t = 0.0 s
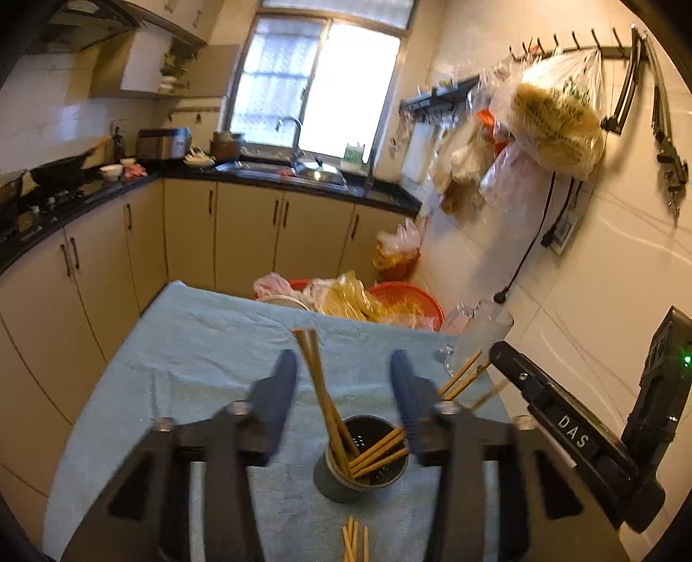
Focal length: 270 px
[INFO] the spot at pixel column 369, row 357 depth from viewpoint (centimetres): 47
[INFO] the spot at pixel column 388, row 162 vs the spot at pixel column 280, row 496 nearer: spot at pixel column 280, row 496
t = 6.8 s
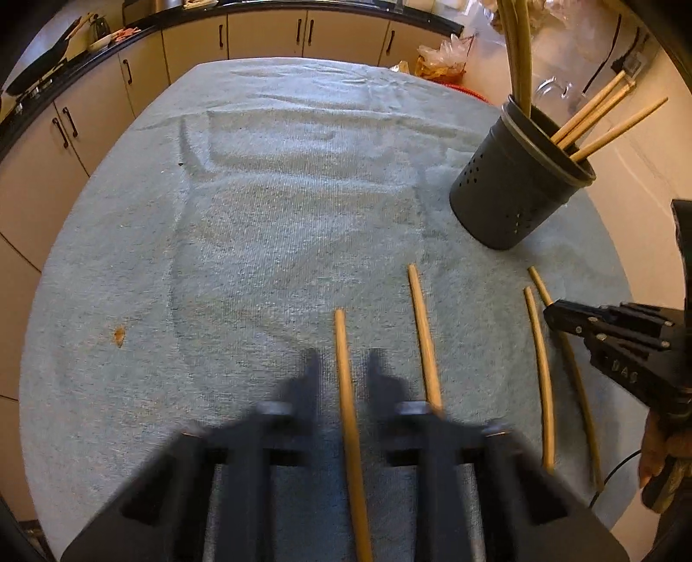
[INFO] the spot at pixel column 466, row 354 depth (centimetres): 14
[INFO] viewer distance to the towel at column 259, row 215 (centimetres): 16
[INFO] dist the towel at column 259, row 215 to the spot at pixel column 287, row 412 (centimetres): 12
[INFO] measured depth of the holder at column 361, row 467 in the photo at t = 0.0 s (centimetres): 23
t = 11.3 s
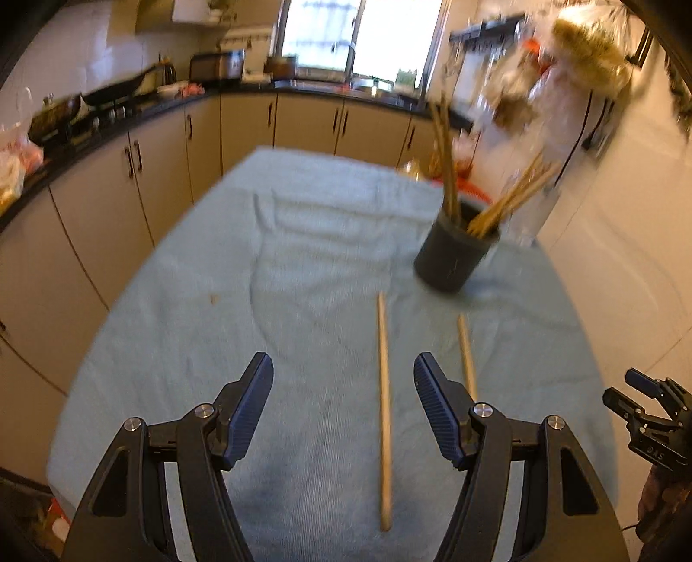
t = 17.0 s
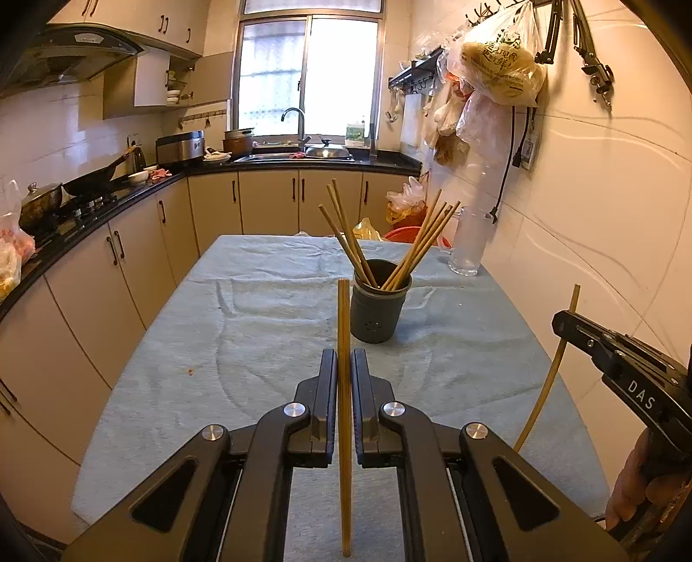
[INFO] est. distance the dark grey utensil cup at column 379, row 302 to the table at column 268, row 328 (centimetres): 18
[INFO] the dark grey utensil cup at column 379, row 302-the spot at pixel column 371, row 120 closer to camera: dark grey utensil cup at column 379, row 302
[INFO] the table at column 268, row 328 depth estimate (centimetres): 40
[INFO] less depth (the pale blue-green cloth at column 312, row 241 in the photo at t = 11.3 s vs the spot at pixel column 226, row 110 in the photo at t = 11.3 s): pale blue-green cloth at column 312, row 241 in the photo at t = 11.3 s
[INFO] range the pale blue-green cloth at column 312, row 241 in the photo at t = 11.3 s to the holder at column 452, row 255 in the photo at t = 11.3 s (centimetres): 18
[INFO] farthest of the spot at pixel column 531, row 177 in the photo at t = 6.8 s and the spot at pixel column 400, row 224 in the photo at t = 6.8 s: spot at pixel column 400, row 224 in the photo at t = 6.8 s
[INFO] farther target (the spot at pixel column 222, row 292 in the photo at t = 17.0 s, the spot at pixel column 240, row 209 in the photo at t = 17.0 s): spot at pixel column 240, row 209 in the photo at t = 17.0 s
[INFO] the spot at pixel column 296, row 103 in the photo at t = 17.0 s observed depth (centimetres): 169
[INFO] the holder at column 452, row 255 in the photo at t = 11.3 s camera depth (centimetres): 28
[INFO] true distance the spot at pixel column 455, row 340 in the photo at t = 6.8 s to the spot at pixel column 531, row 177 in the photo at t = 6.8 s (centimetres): 11
